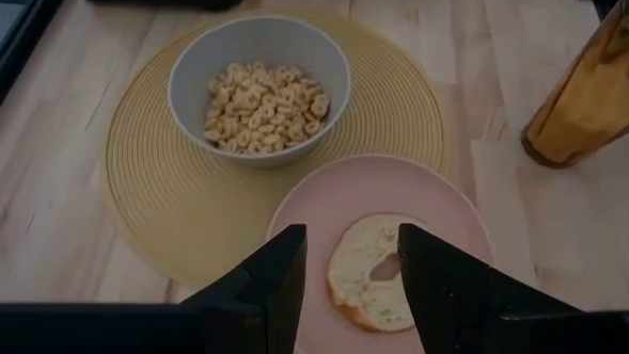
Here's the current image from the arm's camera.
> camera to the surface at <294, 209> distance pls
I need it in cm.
Estimated at 32.6 centimeters.
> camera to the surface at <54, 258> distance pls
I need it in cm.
Estimated at 31.6 centimeters.
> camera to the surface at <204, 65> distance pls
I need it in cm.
Estimated at 35.2 centimeters.
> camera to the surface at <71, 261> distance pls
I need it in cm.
Estimated at 31.4 centimeters.
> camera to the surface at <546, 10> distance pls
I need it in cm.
Estimated at 46.6 centimeters.
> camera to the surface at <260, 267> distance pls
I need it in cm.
Estimated at 7.5 centimeters.
